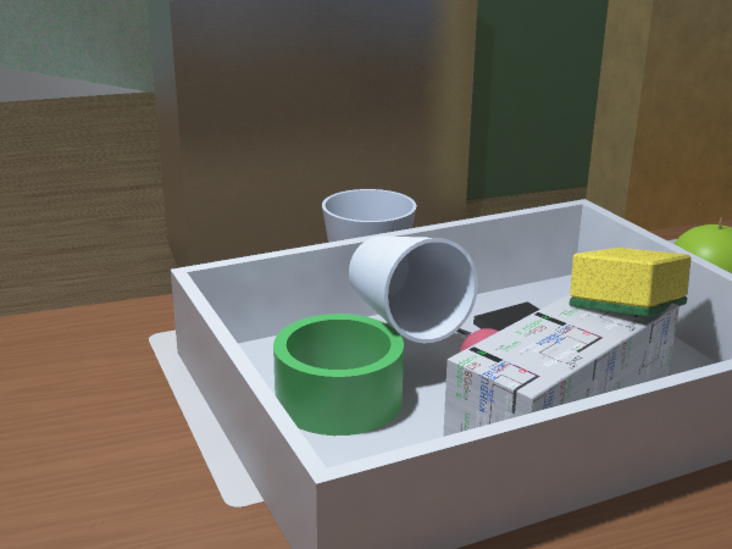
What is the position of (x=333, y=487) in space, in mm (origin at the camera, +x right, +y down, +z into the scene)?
(-17, 113, 499)

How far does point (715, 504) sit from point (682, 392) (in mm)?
76

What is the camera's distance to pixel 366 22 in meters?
2.58

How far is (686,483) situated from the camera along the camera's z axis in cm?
61.9

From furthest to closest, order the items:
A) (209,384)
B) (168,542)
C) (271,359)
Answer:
(271,359) > (209,384) > (168,542)

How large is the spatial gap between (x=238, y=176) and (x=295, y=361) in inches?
80.03

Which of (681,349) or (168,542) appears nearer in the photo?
(168,542)

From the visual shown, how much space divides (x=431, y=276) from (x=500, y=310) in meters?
0.10

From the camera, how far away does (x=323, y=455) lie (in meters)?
0.64

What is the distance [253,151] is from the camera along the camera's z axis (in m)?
2.62

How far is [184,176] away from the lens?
2.59m

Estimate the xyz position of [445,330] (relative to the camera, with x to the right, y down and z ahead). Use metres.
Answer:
(0.061, 0.042, 0.715)

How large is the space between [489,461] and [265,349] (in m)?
0.28

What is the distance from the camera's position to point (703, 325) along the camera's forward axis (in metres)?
0.77

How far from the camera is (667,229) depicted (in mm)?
1030

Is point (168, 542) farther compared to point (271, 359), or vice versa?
point (271, 359)

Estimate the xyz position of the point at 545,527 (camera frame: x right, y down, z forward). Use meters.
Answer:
(0.110, 0.155, 0.578)

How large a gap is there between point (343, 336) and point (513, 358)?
15.2 cm

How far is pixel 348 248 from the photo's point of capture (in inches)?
31.13

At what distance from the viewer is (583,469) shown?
58.1cm

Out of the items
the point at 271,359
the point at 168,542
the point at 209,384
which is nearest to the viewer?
the point at 168,542

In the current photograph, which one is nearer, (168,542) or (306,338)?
(168,542)

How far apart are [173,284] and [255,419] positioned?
0.19 metres
